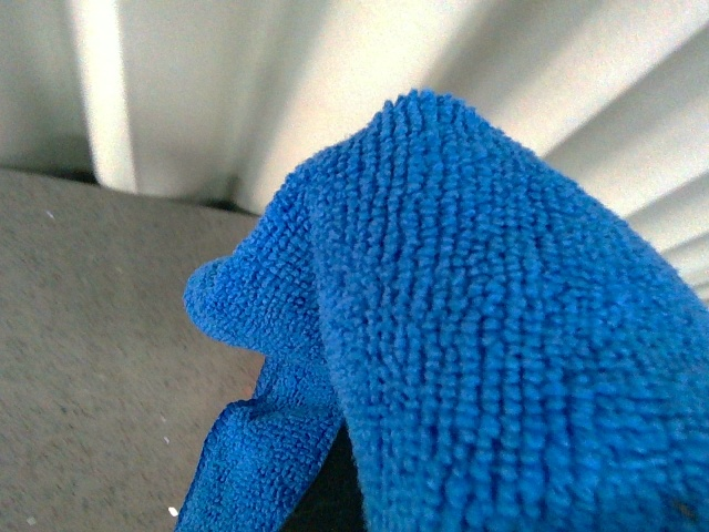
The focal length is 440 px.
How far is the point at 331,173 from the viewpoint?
0.074 metres

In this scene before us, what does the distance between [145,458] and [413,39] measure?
38.1 centimetres

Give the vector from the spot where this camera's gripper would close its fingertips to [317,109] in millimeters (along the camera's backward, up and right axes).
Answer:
(-265, 157, -39)

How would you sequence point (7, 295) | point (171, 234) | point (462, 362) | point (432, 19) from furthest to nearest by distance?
point (171, 234), point (7, 295), point (432, 19), point (462, 362)

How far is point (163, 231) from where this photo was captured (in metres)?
0.455

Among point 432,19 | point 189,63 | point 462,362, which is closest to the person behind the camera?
point 462,362

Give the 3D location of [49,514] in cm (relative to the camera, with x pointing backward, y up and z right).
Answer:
(-32.2, -17.9, -22.5)

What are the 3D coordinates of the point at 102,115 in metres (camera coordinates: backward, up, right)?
(-0.359, 0.128, -0.207)

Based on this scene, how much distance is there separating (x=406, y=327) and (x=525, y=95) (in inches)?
13.61

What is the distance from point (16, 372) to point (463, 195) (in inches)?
16.32

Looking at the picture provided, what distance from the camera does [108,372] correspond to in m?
0.377

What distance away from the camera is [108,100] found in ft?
1.112

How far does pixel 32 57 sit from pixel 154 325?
241 mm

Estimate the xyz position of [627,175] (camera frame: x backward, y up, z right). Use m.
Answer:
(-0.426, 0.093, 0.266)

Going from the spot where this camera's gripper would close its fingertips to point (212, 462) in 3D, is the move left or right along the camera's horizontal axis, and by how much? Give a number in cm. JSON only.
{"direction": "left", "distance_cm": 4.7}

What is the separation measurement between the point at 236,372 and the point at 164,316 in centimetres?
8.7

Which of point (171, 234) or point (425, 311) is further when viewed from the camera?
point (171, 234)

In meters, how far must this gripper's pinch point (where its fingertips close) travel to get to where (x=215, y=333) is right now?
0.041

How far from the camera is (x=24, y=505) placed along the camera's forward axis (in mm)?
319

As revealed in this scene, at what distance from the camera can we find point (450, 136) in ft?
0.234

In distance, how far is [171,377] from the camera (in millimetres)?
396

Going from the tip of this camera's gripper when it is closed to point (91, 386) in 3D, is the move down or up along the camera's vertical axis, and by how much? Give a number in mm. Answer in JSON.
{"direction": "down", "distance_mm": 74}

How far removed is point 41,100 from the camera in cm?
39.2

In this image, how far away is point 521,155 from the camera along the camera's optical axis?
0.241ft

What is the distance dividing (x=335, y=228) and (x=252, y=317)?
33mm

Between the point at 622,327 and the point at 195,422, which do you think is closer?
the point at 622,327
